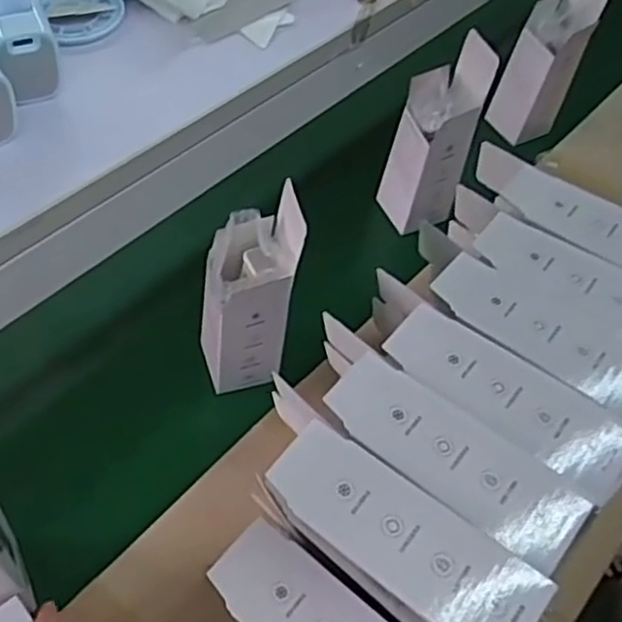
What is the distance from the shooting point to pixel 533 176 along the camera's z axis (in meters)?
0.72

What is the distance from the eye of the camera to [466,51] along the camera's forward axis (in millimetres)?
827

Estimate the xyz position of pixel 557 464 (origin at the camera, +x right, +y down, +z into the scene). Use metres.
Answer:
(0.175, 0.109, 0.533)

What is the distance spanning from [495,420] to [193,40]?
35.1 centimetres

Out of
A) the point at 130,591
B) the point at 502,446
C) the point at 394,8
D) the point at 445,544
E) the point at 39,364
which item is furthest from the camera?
the point at 39,364

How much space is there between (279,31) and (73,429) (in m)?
0.61

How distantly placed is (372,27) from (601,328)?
0.34m

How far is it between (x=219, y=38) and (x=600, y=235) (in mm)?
447

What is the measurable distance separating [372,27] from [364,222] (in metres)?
0.54

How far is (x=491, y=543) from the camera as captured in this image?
49.2 centimetres

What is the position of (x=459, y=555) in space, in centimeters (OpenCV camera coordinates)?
(9.7, 16.1, 48.8)

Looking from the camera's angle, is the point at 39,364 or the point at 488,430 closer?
the point at 488,430

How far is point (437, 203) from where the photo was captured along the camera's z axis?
89.6cm

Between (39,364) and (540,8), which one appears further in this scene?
(540,8)

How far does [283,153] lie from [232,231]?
0.754 feet

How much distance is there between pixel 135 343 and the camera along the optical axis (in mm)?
844

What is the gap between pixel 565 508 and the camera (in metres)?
0.51

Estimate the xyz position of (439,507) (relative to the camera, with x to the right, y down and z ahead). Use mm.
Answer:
(87, 135, 507)

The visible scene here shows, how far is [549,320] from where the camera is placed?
0.62 m

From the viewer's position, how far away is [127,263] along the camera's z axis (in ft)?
2.74

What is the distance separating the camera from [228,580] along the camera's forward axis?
1.756ft

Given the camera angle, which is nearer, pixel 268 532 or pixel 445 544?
pixel 445 544

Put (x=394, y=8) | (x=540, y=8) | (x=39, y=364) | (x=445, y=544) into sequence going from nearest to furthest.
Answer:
(x=394, y=8)
(x=445, y=544)
(x=39, y=364)
(x=540, y=8)
